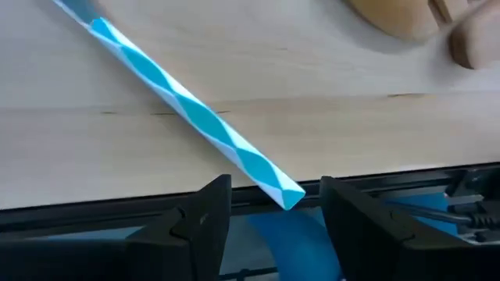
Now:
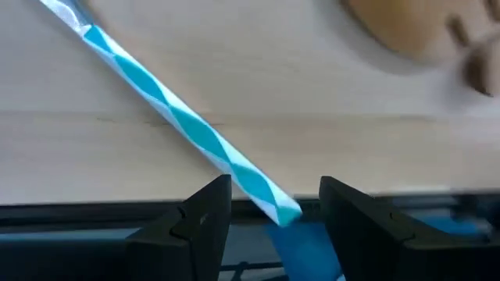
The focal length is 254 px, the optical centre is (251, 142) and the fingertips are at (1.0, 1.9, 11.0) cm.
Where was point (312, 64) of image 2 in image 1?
[310, 49]
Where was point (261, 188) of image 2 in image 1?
[267, 172]
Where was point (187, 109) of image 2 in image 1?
[192, 97]
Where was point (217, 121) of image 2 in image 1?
[223, 109]
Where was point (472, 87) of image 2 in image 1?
[455, 62]
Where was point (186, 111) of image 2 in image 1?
[192, 99]
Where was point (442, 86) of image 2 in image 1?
[429, 62]
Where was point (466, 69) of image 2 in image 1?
[448, 45]
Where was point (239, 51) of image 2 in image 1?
[239, 40]
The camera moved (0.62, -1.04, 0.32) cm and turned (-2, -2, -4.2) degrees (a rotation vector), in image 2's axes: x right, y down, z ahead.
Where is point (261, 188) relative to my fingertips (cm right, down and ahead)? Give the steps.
In image 1: (267, 172)
Lens distortion: small
Corrected for the turn = (267, 172) rotated by (2, 2, 4.2) degrees = (274, 165)
Disparity in y = 165 - 188 = -23 px
Pixels from centre = 165 - 142 = 23 px
Depth = (focal length * move down - pixels from centre * move ahead) / disparity = (254 * (-1.04) - 23 * 0.32) / (-23) = (-264.16 - 7.36) / (-23) = -271.52 / (-23) = 11.8 cm
Right of the camera = (x - centre x) * depth / focal length = (261 - 251) * 11.8 / 254 = 0.5 cm
Down from the camera = (y - centre y) * depth / focal length = (188 - 142) * 11.8 / 254 = 2.1 cm
From the fingertips = (right, down, depth) - fingertips = (0.5, 2.1, 11.8) - (1.0, 1.9, 11.0) = (-0.5, 0.2, 0.8) cm
Between the fingers? maybe
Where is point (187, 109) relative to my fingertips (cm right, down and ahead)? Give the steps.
In image 1: (192, 97)
Lens distortion: small
Corrected for the turn = (192, 97) rotated by (2, 2, 4.2) degrees = (205, 84)
Disparity in y = 84 - 109 = -25 px
Pixels from centre = 84 - 142 = -58 px
Depth = (focal length * move down - pixels from centre * move ahead) / disparity = (254 * (-1.04) - (-58) * 0.32) / (-25) = (-264.16 - (-18.56)) / (-25) = -245.6 / (-25) = 9.8 cm
Right of the camera = (x - centre x) * depth / focal length = (187 - 251) * 9.8 / 254 = -2.5 cm
Down from the camera = (y - centre y) * depth / focal length = (109 - 142) * 9.8 / 254 = -1.3 cm
From the fingertips = (right, down, depth) - fingertips = (-2.5, -1.3, 9.8) - (1.0, 1.9, 11.0) = (-3.5, -3.2, -1.2) cm
Between the fingers? no
